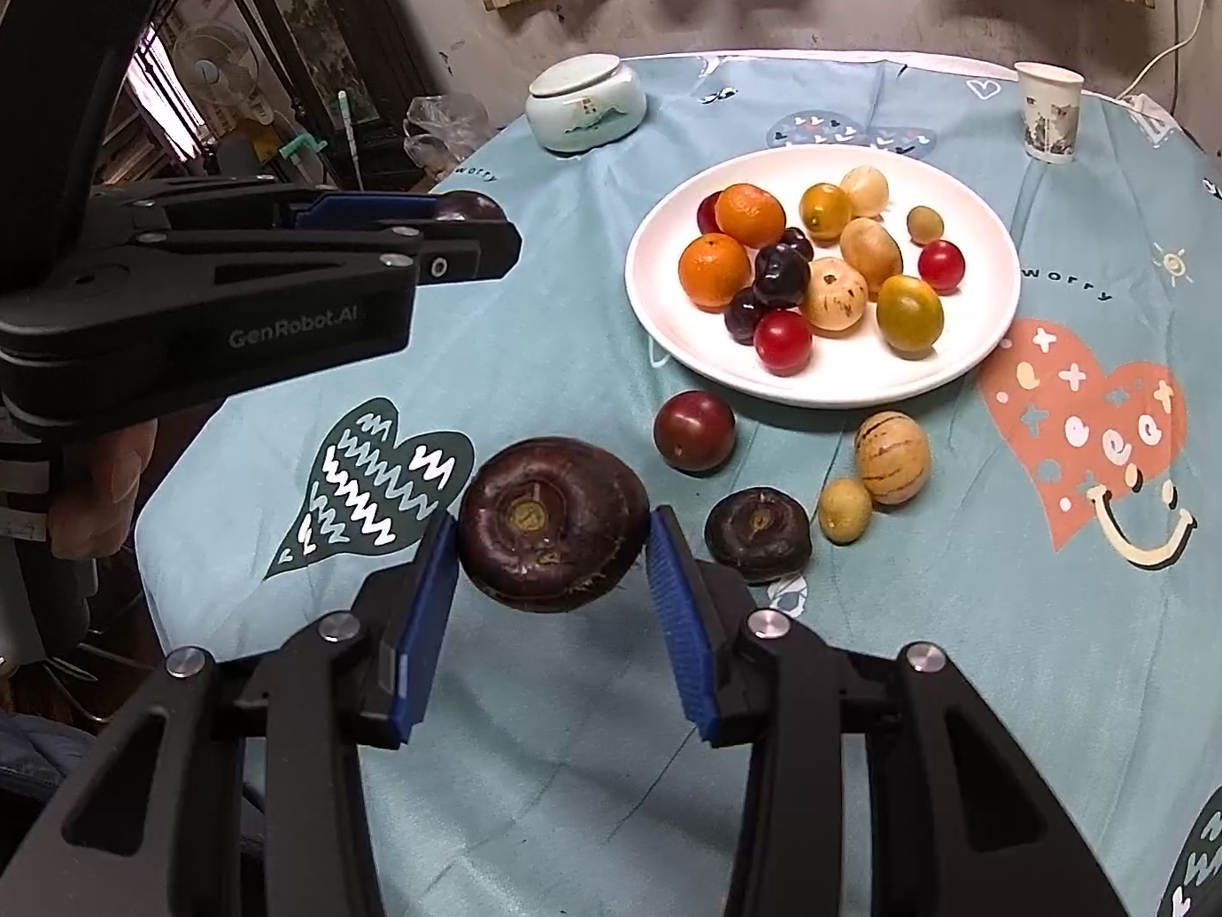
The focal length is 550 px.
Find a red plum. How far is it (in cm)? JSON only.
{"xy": [692, 431], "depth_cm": 25.1}
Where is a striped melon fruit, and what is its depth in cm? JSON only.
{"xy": [893, 460], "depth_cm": 19.5}
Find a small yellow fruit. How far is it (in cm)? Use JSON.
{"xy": [846, 509], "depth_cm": 20.5}
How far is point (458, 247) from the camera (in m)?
0.15
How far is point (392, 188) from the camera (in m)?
1.72
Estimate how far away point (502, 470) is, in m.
0.12
